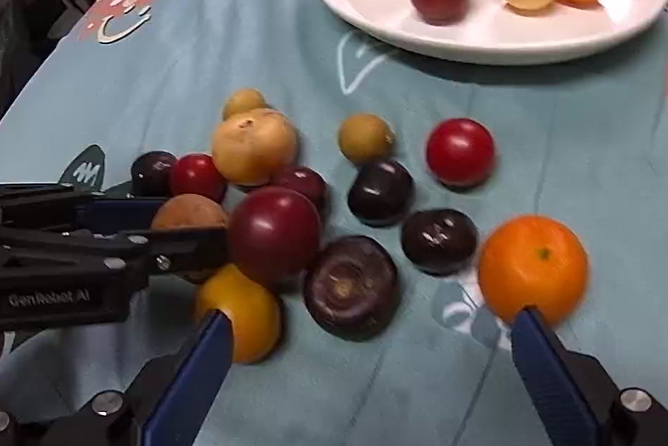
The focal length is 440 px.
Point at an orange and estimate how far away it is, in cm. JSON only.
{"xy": [534, 261], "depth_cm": 14.7}
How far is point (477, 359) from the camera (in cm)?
16.4
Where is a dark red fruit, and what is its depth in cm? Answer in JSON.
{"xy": [195, 172], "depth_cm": 21.2}
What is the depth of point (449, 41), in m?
0.202
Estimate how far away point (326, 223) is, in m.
0.208
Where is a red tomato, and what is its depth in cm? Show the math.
Pixel: (459, 147)
Edges: (460, 118), (460, 187)
Size in the image = 187 − 118 = 69 px
Physical size ≈ 3.1 cm
Depth = focal length × physical size / size in the image = 440 × 3.1 / 69 = 19.8 cm
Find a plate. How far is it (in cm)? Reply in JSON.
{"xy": [617, 12], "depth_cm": 23.1}
